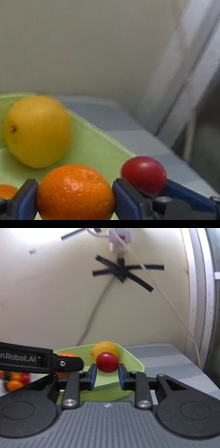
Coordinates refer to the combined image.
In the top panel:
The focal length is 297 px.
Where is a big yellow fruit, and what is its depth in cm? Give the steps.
Pixel: (38, 131)
Edge pixels: (28, 167), (45, 96)
Span in pixels = sqrt((45 - 28)**2 + (167 - 96)**2) = 73 px
True span ~ 6.4 cm
Depth = focal length * true span / span in pixels = 297 * 6.4 / 73 = 26.0 cm
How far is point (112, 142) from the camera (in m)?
0.27
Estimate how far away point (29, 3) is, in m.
0.34
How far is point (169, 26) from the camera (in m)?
0.49
